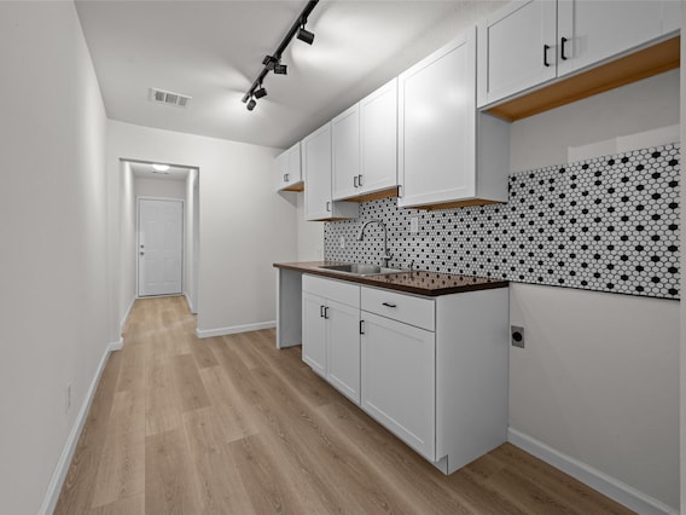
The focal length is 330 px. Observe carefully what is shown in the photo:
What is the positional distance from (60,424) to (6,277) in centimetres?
100

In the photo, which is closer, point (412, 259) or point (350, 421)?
point (350, 421)

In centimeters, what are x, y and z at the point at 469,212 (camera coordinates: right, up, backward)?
(83, 30, -216)

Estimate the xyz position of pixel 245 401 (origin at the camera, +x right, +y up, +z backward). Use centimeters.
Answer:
(-71, -105, -244)

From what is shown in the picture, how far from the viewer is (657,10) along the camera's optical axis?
1.13 meters

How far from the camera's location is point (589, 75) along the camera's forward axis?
1381 millimetres

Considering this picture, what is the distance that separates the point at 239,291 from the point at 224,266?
15.2 inches

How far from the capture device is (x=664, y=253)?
1332 mm

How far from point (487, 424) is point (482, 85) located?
1.80 metres

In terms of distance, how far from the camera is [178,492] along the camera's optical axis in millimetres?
1561

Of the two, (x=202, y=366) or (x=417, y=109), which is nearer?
(x=417, y=109)

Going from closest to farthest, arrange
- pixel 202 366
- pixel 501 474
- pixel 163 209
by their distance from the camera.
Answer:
pixel 501 474 → pixel 202 366 → pixel 163 209

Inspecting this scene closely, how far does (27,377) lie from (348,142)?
2.41m

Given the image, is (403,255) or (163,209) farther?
(163,209)

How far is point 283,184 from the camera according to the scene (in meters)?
4.18

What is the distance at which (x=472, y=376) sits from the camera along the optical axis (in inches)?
68.5

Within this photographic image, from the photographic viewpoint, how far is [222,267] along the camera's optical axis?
4.24 m

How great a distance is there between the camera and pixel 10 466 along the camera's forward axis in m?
1.04

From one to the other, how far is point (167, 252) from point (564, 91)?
7364 millimetres

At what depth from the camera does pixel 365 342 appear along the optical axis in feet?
6.97

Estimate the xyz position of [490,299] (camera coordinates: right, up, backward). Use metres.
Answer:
(0.82, -0.23, -1.83)

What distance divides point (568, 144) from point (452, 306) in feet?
3.27

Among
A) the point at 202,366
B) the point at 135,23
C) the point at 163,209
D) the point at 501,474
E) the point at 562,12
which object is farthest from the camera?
the point at 163,209
